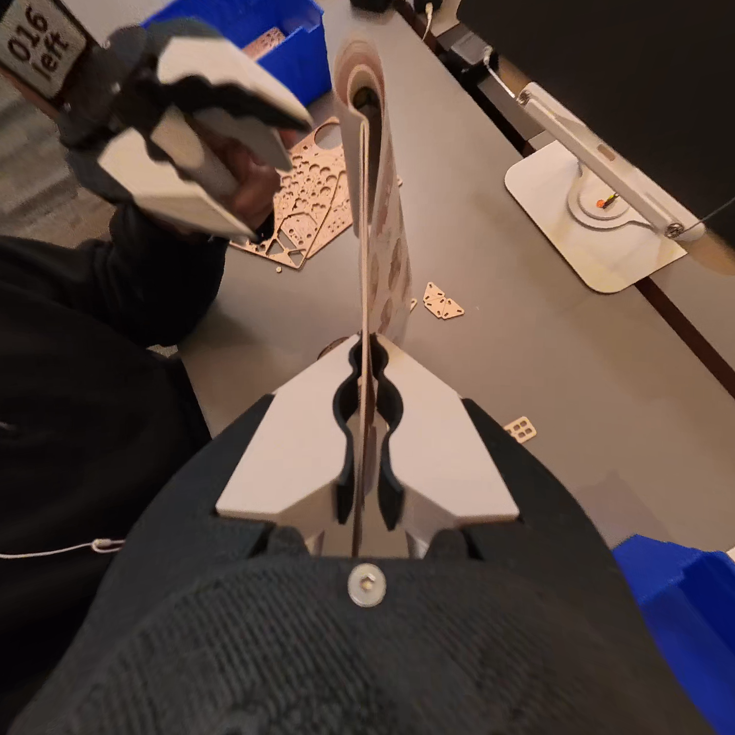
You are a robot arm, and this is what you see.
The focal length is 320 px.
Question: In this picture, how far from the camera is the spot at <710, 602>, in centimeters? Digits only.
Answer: 29.4

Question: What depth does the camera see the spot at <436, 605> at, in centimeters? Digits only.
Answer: 4.8

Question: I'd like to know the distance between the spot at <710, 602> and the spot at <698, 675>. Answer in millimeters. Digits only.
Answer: 84

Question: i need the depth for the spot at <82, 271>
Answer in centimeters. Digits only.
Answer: 36.6

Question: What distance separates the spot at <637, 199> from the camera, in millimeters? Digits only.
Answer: 273

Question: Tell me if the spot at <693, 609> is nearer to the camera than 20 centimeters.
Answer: nope

